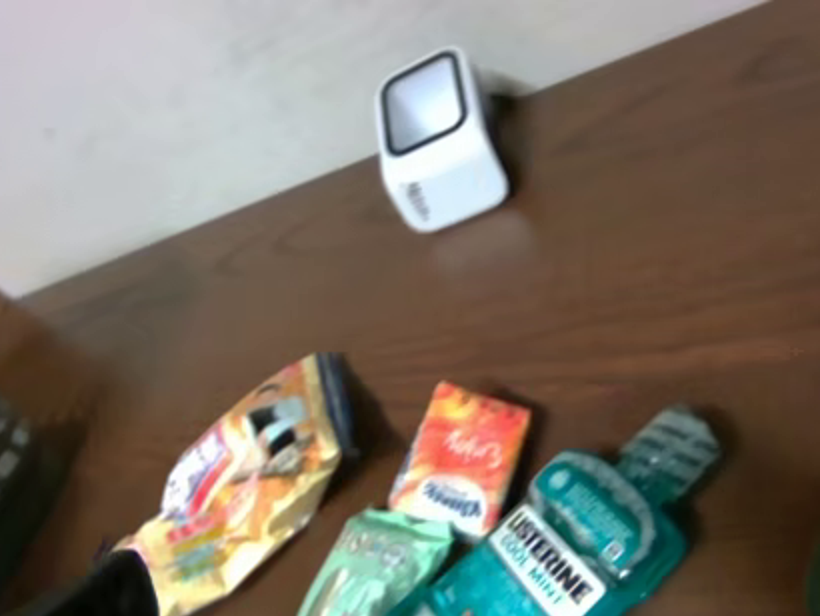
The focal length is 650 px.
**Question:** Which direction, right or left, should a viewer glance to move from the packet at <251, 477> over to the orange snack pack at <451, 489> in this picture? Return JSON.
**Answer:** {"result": "right"}

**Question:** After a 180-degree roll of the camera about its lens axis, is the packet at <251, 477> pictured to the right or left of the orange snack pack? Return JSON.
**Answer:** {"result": "right"}

